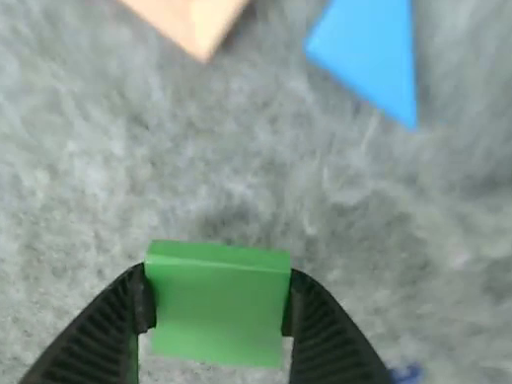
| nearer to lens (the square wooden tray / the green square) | square wooden tray |
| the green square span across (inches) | 1.4 |
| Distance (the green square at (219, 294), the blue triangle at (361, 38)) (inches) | 2.9 |
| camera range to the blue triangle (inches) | 4.0 |
